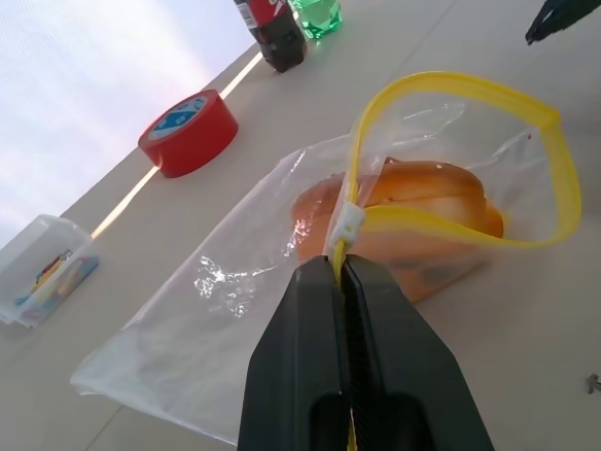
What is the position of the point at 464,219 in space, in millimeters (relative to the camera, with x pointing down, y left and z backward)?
(-2, -65, -161)

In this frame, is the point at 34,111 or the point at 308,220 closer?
the point at 308,220

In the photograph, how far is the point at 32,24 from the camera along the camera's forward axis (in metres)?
0.65

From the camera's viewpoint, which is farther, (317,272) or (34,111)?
(34,111)

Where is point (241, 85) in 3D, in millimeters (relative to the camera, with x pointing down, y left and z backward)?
(-203, 86, -592)

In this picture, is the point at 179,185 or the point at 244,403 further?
the point at 179,185

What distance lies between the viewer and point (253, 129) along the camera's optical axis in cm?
45.9

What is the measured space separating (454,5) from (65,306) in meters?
0.50

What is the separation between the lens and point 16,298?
386mm

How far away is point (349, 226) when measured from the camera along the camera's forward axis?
0.314 feet

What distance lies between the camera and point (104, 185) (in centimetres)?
56.1

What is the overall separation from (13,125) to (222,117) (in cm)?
44.4

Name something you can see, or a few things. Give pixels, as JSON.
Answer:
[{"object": "clear plastic bag", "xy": [275, 295]}]

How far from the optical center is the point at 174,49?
82.3 cm

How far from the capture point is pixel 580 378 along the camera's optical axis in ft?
0.45

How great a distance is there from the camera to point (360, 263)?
0.09 m

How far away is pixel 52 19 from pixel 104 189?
34.7 cm

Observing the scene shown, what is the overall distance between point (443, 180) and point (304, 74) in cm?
39.0
